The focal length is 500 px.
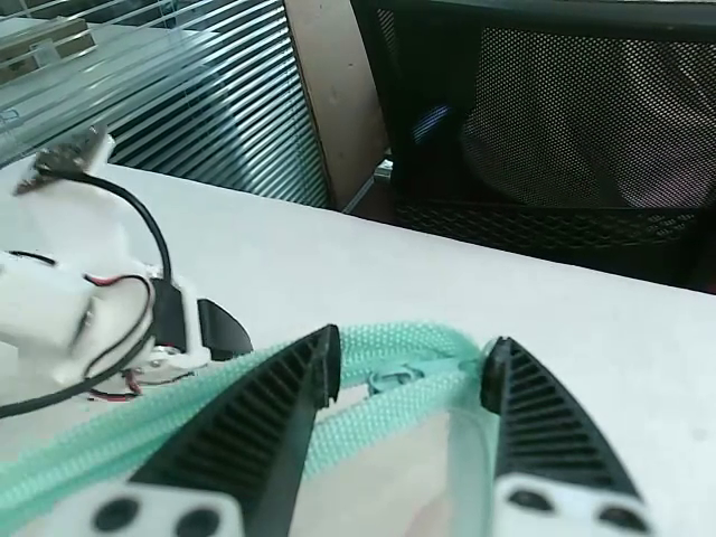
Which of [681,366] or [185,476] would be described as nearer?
[185,476]

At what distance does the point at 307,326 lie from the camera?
1.072 feet

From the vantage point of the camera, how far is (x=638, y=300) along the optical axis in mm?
327

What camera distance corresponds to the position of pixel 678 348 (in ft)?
0.999

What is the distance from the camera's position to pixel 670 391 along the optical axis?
11.37 inches

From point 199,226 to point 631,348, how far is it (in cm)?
30.9

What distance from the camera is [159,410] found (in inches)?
4.55

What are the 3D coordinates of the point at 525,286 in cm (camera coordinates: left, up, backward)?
(-10.4, -1.2, -33.7)

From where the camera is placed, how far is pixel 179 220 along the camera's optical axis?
38.9 cm

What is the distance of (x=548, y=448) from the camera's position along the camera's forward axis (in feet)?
0.280

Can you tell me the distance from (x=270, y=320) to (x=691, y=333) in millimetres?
264

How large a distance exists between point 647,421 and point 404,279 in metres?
0.165

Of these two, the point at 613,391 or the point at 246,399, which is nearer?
the point at 246,399

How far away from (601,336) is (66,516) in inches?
11.98

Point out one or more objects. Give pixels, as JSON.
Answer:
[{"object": "green zipper band", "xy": [384, 412]}]

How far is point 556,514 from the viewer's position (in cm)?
7.2

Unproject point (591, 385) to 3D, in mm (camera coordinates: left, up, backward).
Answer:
(-128, -67, -293)

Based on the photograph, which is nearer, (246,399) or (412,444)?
(246,399)
